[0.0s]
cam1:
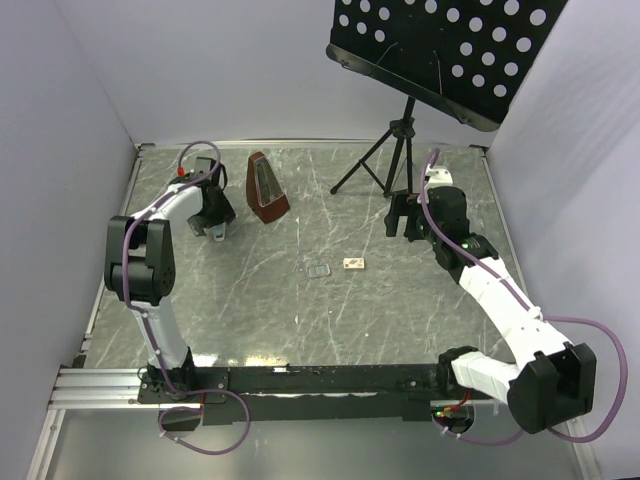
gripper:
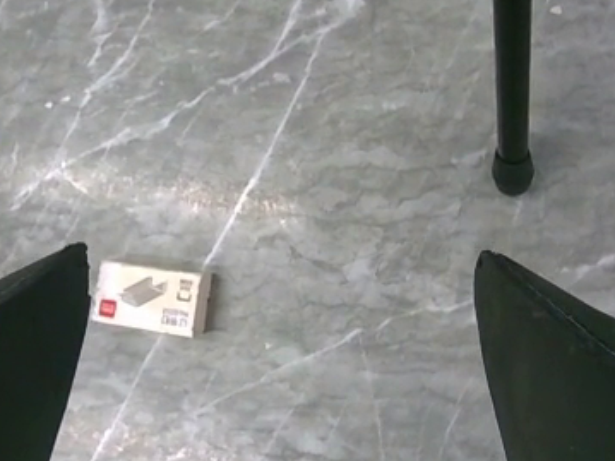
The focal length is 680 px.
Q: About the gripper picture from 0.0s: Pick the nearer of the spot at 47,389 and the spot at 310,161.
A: spot at 47,389
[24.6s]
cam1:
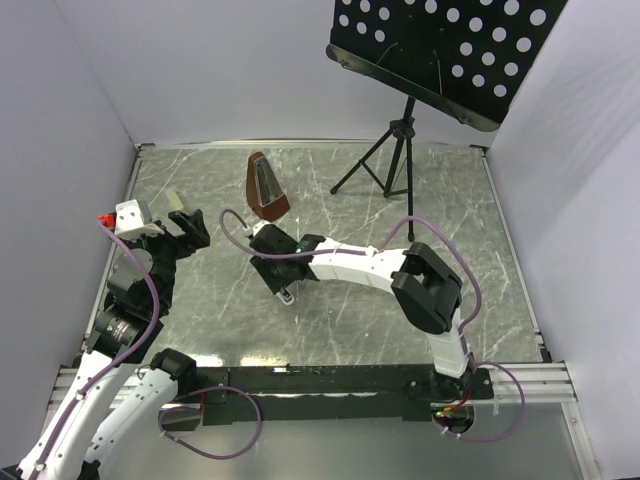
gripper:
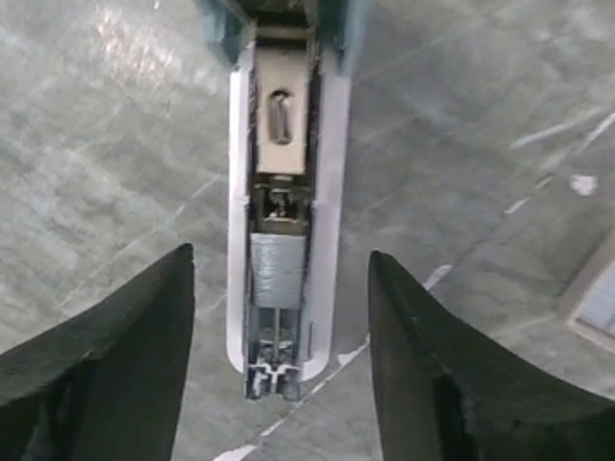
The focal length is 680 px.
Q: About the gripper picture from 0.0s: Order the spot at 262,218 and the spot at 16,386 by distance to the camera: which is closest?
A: spot at 16,386
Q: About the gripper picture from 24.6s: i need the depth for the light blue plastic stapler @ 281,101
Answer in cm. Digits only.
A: 13.6
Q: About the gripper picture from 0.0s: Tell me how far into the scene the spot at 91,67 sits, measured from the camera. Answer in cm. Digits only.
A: 36.8
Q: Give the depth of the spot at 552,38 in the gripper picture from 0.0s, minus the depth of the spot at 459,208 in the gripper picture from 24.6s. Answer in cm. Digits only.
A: 14.0
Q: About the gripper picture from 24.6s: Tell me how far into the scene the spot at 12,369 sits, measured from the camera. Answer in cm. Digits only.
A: 8.3
